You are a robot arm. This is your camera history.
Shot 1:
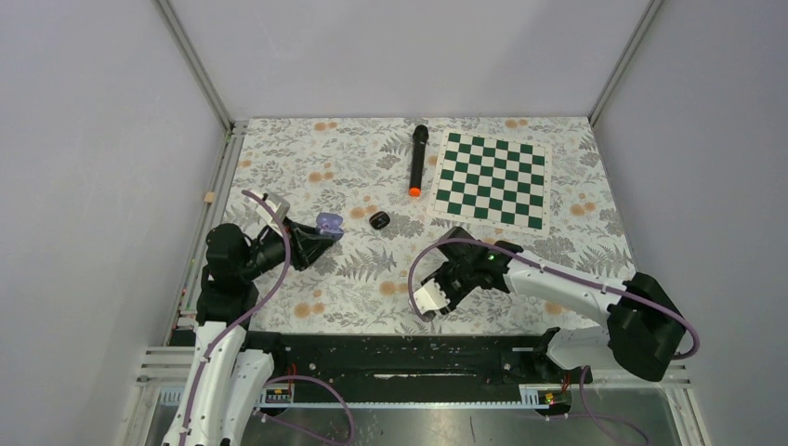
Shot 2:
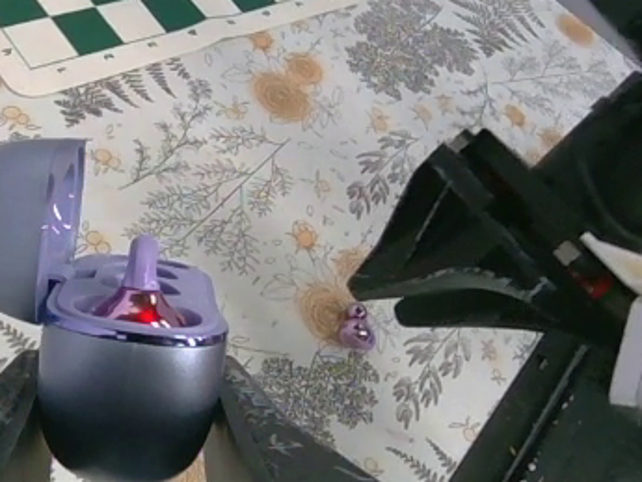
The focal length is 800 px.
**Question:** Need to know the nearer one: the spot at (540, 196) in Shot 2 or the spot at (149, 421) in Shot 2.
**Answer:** The spot at (149, 421) in Shot 2

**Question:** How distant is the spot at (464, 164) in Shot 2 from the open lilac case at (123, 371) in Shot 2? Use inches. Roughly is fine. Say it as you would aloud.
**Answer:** Eleven inches

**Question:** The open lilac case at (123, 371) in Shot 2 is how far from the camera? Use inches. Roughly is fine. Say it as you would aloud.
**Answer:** Four inches

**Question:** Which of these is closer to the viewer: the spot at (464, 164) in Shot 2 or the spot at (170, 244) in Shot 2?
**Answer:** The spot at (464, 164) in Shot 2

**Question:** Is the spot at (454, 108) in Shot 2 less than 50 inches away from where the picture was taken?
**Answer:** Yes

